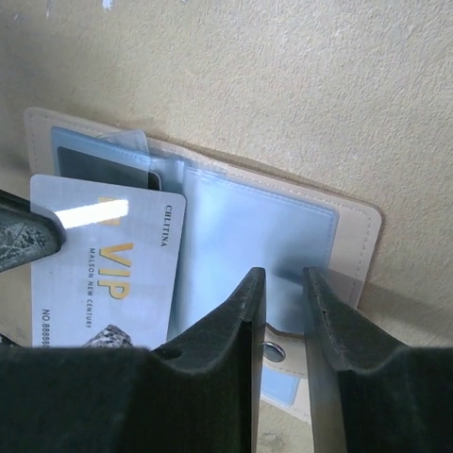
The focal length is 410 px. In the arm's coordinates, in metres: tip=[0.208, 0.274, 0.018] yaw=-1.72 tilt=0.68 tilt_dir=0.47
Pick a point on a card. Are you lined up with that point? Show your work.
Card: at (104, 283)
Going straight down, the gripper lands at: (291, 267)
Gap right in the picture ≈ -0.070 m
Gap up in the picture ≈ -0.011 m
Picture right, in the arm's axes = (cos(yaw), sin(yaw)) = (cos(-1.72), sin(-1.72)) = (-0.149, -0.989)
Picture up, in the arm's axes = (-sin(yaw), cos(yaw)) = (0.989, -0.149)
Move = gap right · picture right + gap up · picture up = -0.070 · (-0.149, -0.989) + (-0.011) · (0.989, -0.149) = (0.000, 0.071) m
Goal = tip + move = (0.208, 0.274) + (0.000, 0.071) = (0.208, 0.345) m
Distance to move = √(0.000² + 0.071²) = 0.071 m
Lined up (within 0.02 m)? 0.071 ≥ 0.02, so no
